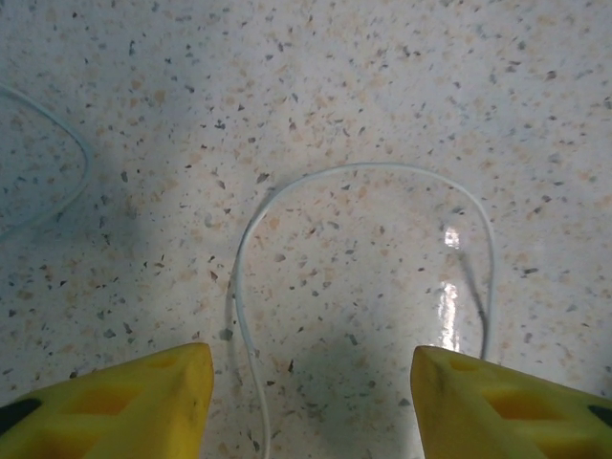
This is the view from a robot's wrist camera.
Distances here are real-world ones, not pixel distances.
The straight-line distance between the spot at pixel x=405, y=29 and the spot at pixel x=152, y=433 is 5.7 inches.
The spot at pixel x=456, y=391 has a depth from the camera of 2.7 inches.
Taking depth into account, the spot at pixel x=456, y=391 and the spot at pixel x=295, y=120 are 3.7 inches apart.
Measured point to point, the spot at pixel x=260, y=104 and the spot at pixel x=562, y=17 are 4.9 inches apart.
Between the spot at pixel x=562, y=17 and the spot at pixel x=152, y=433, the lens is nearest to the spot at pixel x=152, y=433.
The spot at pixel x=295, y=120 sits 4.9 inches from the camera.
